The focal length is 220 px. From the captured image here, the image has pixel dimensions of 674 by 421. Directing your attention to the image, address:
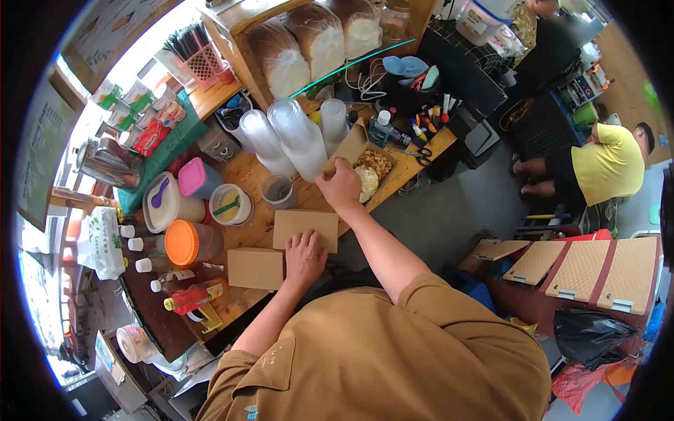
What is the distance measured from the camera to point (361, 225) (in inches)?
18.15

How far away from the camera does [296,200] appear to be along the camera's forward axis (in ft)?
2.10

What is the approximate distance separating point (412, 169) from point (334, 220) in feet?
1.01

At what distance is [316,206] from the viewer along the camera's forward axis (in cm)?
63.8

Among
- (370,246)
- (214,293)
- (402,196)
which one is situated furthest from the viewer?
(402,196)

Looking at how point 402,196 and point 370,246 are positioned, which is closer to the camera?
point 370,246

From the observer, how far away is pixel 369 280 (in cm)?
60.7

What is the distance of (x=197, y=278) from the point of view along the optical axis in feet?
2.00

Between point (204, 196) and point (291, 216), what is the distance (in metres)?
0.36

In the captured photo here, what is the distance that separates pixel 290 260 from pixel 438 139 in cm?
62.2

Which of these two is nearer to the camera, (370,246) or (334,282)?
(370,246)

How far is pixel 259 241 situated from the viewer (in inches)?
25.26

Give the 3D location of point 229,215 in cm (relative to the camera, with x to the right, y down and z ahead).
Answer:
(-36.4, -0.7, 59.0)

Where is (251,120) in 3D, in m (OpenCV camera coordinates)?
(-0.189, -0.188, 0.361)

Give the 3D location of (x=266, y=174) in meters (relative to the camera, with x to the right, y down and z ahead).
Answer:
(-0.262, -0.139, 0.651)

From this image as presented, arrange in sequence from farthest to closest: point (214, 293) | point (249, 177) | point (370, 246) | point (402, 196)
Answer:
point (402, 196) > point (249, 177) > point (214, 293) > point (370, 246)

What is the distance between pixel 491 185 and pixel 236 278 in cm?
189.1

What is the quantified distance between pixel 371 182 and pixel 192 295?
61.9cm

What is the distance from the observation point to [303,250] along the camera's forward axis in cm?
51.1

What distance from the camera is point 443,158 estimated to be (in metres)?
0.95

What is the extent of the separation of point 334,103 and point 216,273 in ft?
2.07

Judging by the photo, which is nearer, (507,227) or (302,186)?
(302,186)

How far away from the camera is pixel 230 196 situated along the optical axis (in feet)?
1.97
